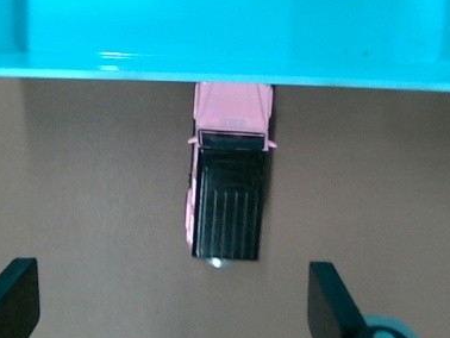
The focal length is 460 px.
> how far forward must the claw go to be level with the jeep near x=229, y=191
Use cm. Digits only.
14.6
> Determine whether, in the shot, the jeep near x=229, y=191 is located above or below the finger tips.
above
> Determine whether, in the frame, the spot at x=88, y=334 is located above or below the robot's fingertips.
below
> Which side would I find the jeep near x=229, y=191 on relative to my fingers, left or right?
right
